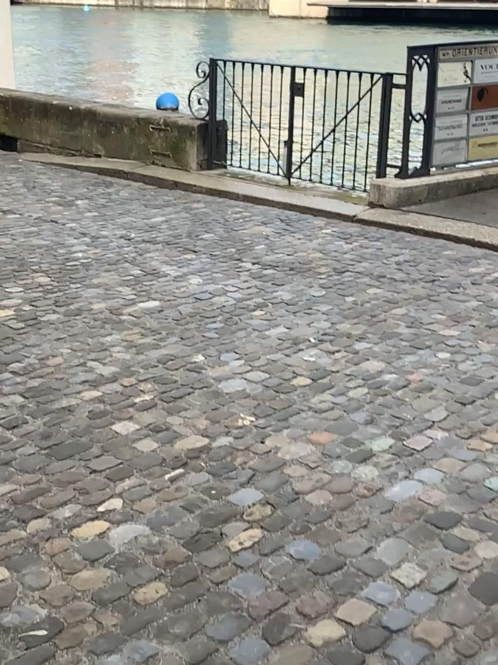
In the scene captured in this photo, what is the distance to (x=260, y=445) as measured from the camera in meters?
3.19

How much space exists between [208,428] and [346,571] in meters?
0.95

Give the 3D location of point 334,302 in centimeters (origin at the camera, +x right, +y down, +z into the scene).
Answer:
(43, -15, 470)

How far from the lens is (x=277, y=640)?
2225mm

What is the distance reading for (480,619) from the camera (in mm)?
2318

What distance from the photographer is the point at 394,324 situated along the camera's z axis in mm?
4394

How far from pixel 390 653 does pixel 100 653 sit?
0.67 meters

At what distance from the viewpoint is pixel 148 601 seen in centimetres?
236

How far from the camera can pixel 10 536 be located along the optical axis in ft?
8.62

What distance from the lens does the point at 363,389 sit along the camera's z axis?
3.66 meters

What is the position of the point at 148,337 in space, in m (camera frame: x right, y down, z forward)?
(-0.46, 0.02, 4.18)

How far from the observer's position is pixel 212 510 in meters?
2.78

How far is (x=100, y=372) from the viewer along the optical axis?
149 inches

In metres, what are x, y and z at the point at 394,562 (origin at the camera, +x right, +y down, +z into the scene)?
(0.39, 0.62, 2.54)
